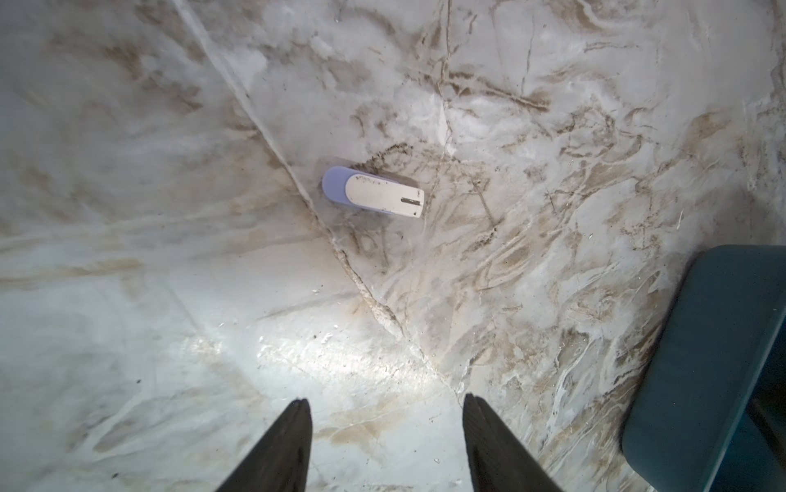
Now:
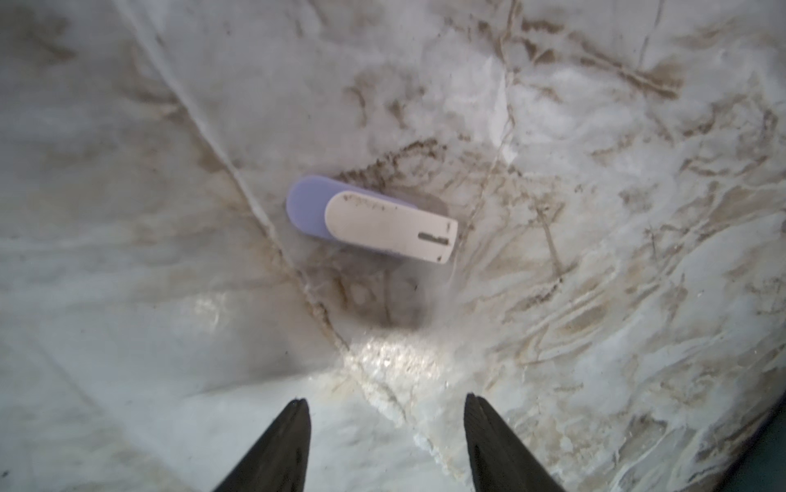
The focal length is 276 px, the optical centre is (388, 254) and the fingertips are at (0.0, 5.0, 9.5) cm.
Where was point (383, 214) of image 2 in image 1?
[379, 187]
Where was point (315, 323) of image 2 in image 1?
[340, 264]
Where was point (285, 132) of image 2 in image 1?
[318, 143]
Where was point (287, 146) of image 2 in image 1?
[319, 151]
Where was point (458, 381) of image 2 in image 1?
[436, 304]
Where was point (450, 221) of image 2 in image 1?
[419, 190]
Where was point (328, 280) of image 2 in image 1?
[347, 234]
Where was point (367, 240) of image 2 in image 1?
[371, 204]
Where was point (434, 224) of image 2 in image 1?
[410, 192]
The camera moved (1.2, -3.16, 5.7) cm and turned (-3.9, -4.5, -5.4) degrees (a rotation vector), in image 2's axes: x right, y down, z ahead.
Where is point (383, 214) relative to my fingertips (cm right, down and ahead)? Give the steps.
In image 1: (379, 187)
Lens distortion: small, but non-square pixels can throw off triangulation
Depth by eye ≈ 8.9 cm
Right of the camera = (x - centre x) * depth / focal length = (383 - 388) * 8.9 / 276 = -0.2 cm
Down from the camera = (y - centre y) * depth / focal length = (214 - 254) * 8.9 / 276 = -1.3 cm
From the fingertips = (right, down, depth) - fingertips = (-0.2, -1.3, 8.9) - (0.0, 5.0, 9.5) = (-0.2, -6.3, -0.6) cm
Between the fingers? no
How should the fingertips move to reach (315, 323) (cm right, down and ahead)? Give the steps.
In image 1: (340, 264)
Lens distortion: small
Without the rotation = (340, 264) rotated by (3.9, 4.5, 5.4) degrees = (362, 242)
Parallax in y = 242 - 323 = -81 px
Pixels from centre = 242 - 254 = -12 px
Depth = (focal length * move down - pixels from centre * move ahead) / parallax = (276 * (-3.16) - (-12) * 5.7) / (-81) = (-872.16 - (-68.4)) / (-81) = -803.76 / (-81) = 9.9 cm
Right of the camera ≈ -2.6 cm
Down from the camera ≈ 2.3 cm
From the fingertips = (right, down, depth) - fingertips = (-2.6, 2.3, 9.9) - (0.0, 5.0, 9.5) = (-2.6, -2.7, 0.4) cm
Between the fingers? no
